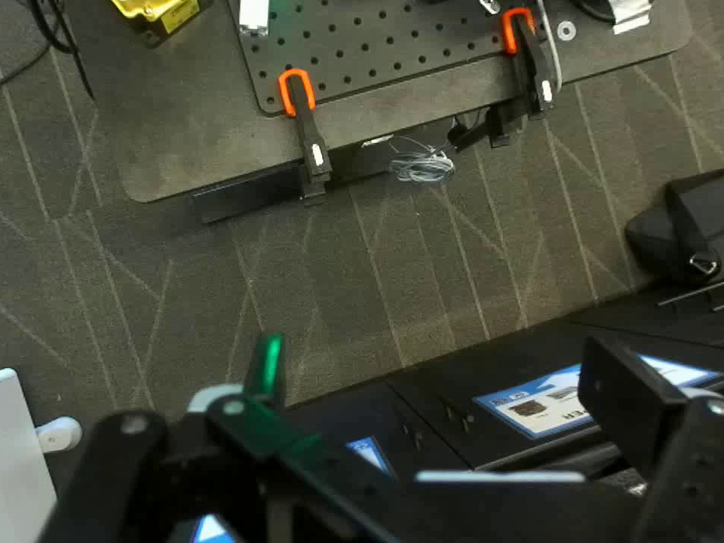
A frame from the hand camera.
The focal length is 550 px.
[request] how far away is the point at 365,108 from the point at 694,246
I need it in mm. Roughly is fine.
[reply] Approximately 1080 millimetres
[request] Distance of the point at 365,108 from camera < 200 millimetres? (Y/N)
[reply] N
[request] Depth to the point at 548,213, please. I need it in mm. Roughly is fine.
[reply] Approximately 1465 millimetres
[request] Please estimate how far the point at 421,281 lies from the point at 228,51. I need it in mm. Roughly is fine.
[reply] Approximately 953 millimetres
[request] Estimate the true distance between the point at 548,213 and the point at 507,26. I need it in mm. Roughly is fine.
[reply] Approximately 952 millimetres
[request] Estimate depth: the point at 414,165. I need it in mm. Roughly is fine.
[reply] Approximately 1064 millimetres
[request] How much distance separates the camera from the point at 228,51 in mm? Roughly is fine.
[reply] Approximately 537 millimetres
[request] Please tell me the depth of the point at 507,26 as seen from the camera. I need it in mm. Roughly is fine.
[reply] Approximately 579 millimetres
